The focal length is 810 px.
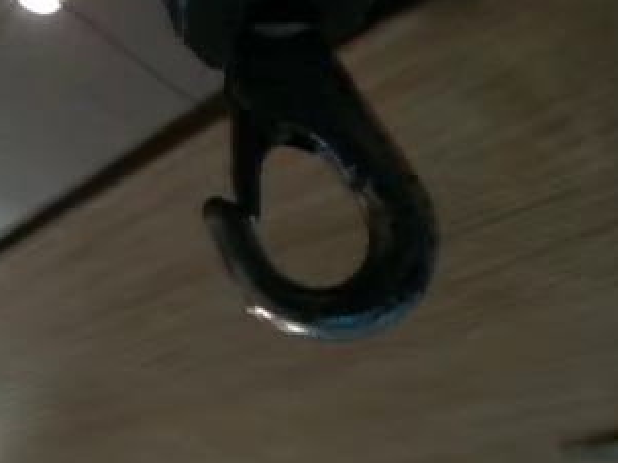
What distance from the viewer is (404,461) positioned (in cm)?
24.2

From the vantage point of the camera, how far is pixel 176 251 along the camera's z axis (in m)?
0.165

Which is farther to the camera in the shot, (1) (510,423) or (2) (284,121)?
(1) (510,423)

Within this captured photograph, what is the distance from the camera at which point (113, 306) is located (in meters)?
0.188

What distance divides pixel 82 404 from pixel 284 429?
58 mm

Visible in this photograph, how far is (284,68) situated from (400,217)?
2.1cm

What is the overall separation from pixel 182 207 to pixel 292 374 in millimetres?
66

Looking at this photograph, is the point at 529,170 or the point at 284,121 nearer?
the point at 284,121

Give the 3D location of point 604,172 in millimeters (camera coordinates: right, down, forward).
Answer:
(45, -9, 134)

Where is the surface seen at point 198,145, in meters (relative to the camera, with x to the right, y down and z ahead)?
(-0.018, -0.015, 0.139)

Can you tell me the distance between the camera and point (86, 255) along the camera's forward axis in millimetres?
171

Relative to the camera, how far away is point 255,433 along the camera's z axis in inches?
9.38

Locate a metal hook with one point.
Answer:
(321, 198)

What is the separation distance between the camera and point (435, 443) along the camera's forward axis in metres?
0.228

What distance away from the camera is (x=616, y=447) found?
0.220 m

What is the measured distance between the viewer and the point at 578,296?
16.5 cm

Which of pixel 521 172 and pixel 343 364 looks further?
pixel 343 364

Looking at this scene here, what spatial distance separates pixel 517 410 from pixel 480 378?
0.70 inches
